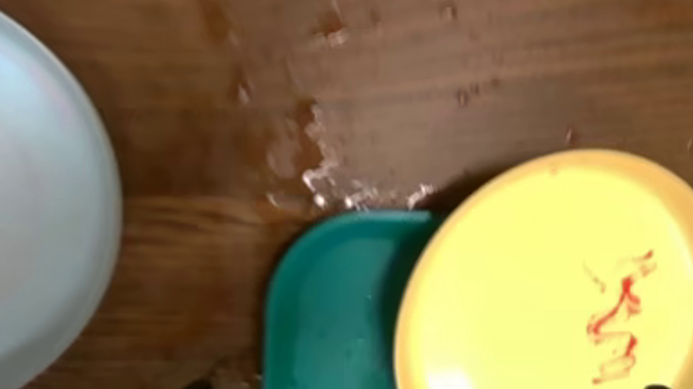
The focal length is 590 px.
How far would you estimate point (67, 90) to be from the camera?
277mm

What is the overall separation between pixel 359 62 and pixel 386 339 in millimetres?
140

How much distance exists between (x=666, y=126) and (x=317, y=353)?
229 mm

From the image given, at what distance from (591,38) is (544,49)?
28 millimetres

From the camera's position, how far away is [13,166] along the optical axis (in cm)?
27.8

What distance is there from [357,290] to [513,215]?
0.285 ft

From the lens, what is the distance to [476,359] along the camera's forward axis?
29.3 centimetres

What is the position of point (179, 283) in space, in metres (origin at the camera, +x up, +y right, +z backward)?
(-0.042, -0.078, -0.290)

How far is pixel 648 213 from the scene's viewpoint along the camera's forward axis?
27.9cm

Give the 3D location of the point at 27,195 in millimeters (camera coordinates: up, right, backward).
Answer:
(-1, -139, -279)

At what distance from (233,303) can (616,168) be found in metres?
0.197

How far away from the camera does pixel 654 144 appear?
0.311 m

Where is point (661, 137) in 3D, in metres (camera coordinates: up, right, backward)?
(0.033, 0.179, -0.311)

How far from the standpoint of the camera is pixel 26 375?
0.281 metres

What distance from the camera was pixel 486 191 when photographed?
266 millimetres

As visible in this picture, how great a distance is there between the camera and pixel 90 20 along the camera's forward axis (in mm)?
281

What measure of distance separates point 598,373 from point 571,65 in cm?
16.9

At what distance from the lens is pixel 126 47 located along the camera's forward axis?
11.13 inches
